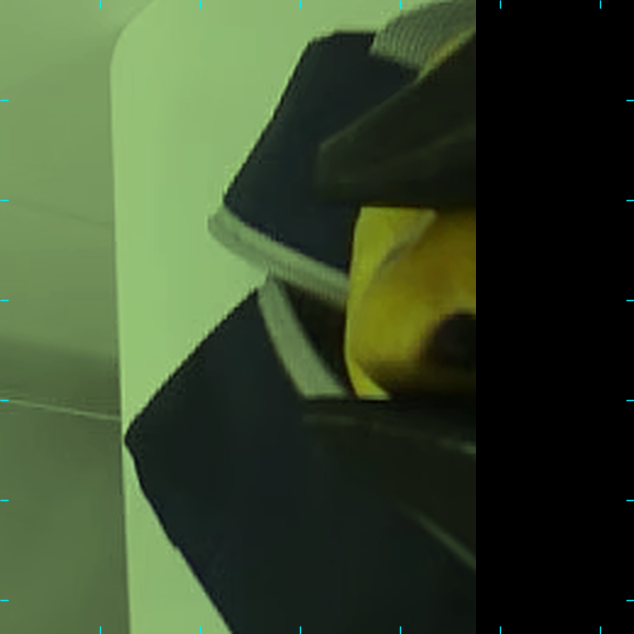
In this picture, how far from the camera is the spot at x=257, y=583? The camera is 25.0 cm from the spot at x=257, y=583.
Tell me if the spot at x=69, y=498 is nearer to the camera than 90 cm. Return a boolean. False
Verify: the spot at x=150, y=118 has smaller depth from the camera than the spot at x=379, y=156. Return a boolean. False
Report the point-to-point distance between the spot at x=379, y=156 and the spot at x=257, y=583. My estimate is 16.4 cm.
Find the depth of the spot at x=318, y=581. Its depth is about 24.2 cm.
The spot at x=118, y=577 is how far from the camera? Approximately 116.7 cm.
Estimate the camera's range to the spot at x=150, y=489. 27.7 cm or so.
